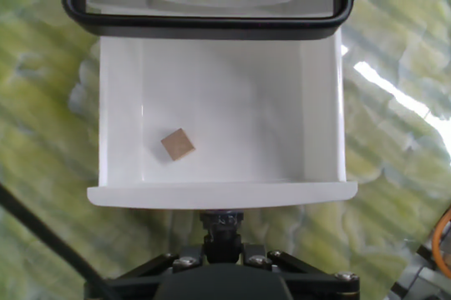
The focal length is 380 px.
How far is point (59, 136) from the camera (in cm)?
32.8
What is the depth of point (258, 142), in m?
0.297
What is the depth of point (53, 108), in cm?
32.9
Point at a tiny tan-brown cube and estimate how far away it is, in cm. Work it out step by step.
Position in the image: (178, 145)
Edge pixels: (171, 134), (184, 155)
Apparent size = √((184 - 171)² + (155 - 134)²) = 25 px
Real size ≈ 1.9 cm
Depth = focal length · real size / apparent size = 380 · 1.9 / 25 = 28.9 cm
